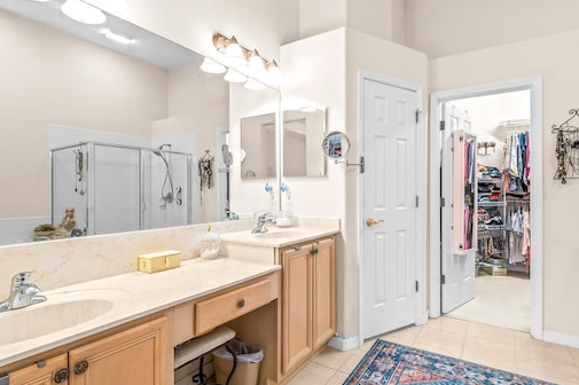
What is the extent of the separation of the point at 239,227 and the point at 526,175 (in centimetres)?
406

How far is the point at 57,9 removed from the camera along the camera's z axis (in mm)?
1488

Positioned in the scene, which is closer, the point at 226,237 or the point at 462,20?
the point at 226,237

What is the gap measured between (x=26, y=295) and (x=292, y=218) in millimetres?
1748

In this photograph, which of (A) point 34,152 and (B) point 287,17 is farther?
(B) point 287,17

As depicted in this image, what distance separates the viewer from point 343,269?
2.48 meters

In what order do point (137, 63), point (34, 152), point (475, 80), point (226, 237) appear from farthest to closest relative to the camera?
point (475, 80) → point (226, 237) → point (137, 63) → point (34, 152)

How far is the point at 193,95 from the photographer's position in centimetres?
210

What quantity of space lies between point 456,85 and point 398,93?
0.64 metres

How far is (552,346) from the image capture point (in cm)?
241

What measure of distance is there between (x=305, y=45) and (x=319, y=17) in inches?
16.5

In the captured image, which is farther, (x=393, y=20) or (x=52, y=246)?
(x=393, y=20)

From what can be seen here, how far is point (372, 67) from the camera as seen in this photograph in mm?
2555

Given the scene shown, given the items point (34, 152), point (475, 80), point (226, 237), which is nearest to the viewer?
point (34, 152)

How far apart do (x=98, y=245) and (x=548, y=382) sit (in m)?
2.76

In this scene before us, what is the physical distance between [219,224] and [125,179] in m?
0.72

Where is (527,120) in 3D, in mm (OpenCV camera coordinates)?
(3438, -1031, 4424)

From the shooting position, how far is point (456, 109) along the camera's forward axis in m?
3.22

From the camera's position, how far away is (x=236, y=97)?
2.43 metres

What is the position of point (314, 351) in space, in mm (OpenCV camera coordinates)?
(179, 1084, 2199)

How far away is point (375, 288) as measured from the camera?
8.54 feet

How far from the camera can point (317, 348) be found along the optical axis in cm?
222

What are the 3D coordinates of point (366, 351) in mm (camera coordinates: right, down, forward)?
(590, 1204, 2420)
